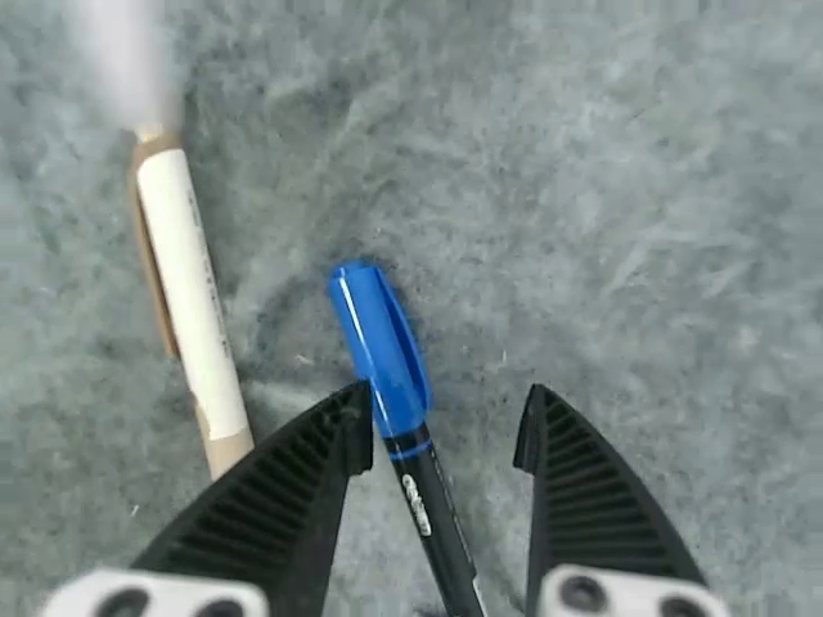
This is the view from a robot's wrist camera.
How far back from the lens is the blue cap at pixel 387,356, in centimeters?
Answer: Its depth is about 13 cm.
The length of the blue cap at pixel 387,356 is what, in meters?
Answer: It comes to about 0.04 m.
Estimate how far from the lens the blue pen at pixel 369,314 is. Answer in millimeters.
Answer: About 131 mm.
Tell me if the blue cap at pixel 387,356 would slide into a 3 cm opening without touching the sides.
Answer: yes
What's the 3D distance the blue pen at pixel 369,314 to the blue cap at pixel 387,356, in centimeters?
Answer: Around 1 cm, point to point.
